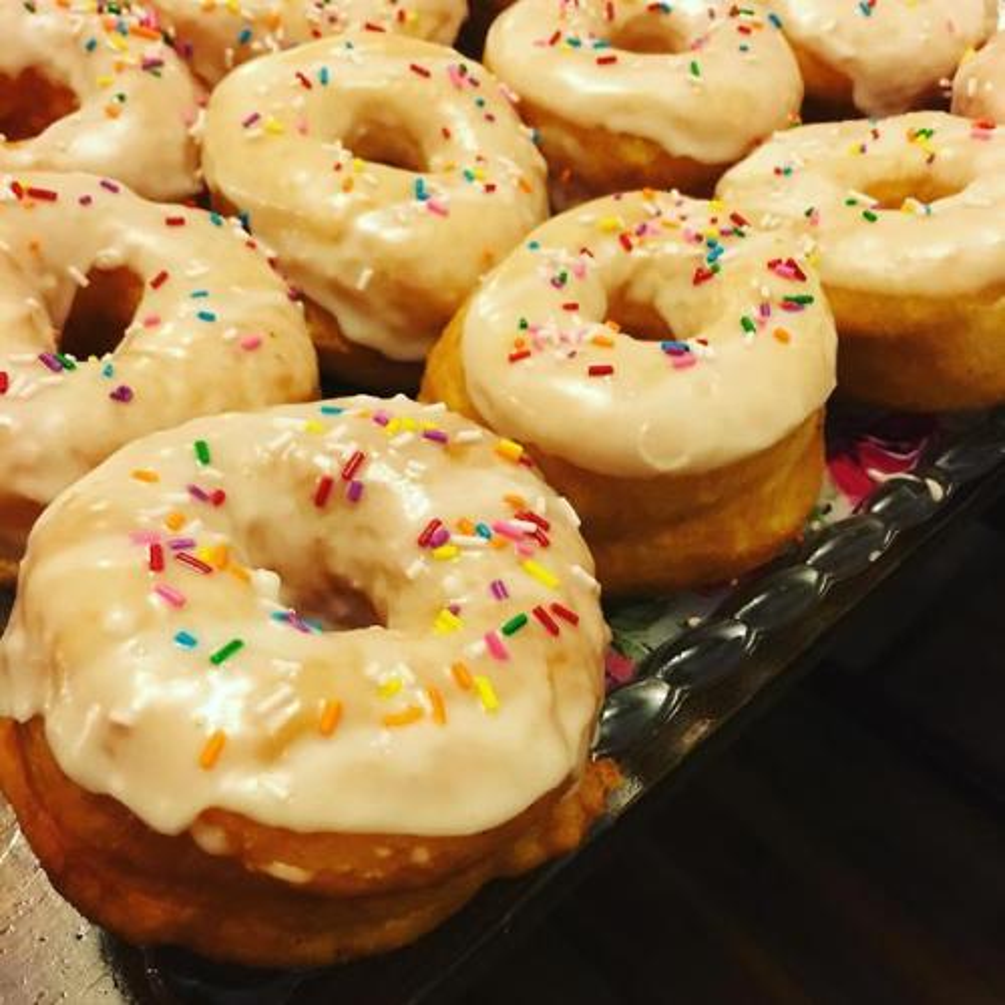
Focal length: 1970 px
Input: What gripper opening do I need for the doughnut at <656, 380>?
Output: 88 millimetres
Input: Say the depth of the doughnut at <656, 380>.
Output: 422 millimetres
